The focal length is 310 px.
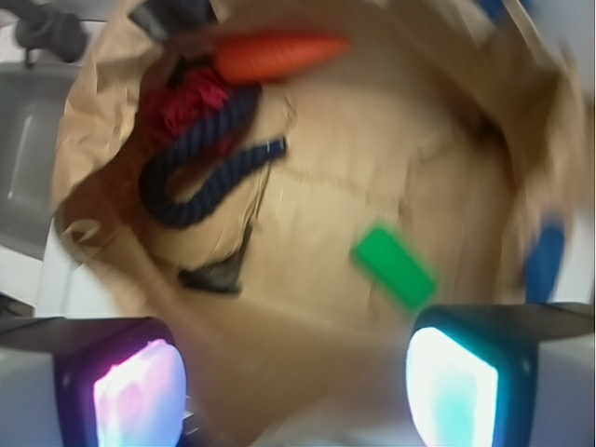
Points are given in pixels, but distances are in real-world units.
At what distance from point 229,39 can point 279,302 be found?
19.4 centimetres

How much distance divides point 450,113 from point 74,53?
0.333 m

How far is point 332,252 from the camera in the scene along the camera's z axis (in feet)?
0.754

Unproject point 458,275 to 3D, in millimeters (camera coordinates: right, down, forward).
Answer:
(130, 35, 223)

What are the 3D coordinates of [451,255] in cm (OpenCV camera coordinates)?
(12.5, 2.0, 22.4)

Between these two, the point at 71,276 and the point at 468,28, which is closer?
the point at 468,28

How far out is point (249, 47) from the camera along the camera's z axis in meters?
0.211

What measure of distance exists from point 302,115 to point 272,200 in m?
0.069

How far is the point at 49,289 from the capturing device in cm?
24.6

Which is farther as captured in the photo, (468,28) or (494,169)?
(494,169)

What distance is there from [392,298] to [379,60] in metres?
0.174

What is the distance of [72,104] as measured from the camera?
153 millimetres

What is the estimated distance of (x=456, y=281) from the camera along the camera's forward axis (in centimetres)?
22.3

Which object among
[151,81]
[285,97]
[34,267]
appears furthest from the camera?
[34,267]

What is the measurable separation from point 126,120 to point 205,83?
74mm

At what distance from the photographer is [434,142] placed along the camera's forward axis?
0.227 metres

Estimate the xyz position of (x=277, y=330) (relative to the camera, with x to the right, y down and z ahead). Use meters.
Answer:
(-0.004, 0.077, 0.231)

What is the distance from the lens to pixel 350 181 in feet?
0.758

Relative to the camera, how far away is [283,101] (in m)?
0.237

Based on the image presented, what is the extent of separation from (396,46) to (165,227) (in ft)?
0.693

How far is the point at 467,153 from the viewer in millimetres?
223

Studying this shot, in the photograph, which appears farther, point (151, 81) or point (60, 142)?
point (151, 81)

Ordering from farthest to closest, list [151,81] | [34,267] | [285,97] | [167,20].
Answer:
[34,267] → [285,97] → [151,81] → [167,20]
